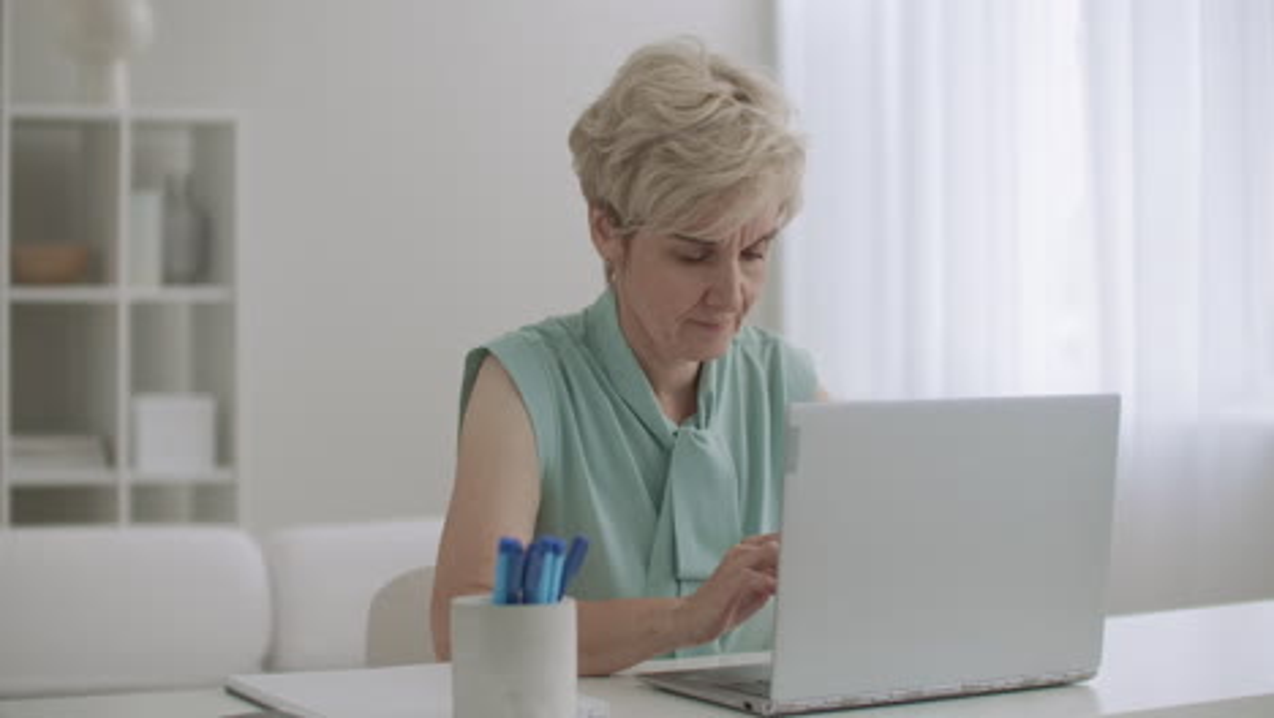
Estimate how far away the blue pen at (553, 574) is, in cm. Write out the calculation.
Edges: (553, 537), (550, 604)
True size across the view ≈ 4.6 cm
Apparent size = √((553 − 550)² + (604 − 537)²) = 67 px
Focal length ≈ 1810 px
Depth = focal length × true size ÷ apparent size = 1810 × 4.6 ÷ 67 = 124.3 cm
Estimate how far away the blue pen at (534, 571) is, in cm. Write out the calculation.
Edges: (536, 539), (528, 604)
True size across the view ≈ 4.5 cm
Apparent size = √((536 − 528)² + (604 − 539)²) = 65 px
Depth = focal length × true size ÷ apparent size = 1810 × 4.5 ÷ 65 = 125.3 cm
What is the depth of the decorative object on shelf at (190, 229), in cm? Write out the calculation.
Edges: (187, 174), (187, 284)
True size across the view ≈ 25.1 cm
Apparent size = 284 − 174 = 110 px
Depth = focal length × true size ÷ apparent size = 1810 × 25.1 ÷ 110 = 413.0 cm
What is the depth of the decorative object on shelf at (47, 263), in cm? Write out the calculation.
Edges: (11, 262), (92, 262)
True size across the view ≈ 18.0 cm
Apparent size = 92 − 11 = 81 px
Depth = focal length × true size ÷ apparent size = 1810 × 18.0 ÷ 81 = 402.2 cm
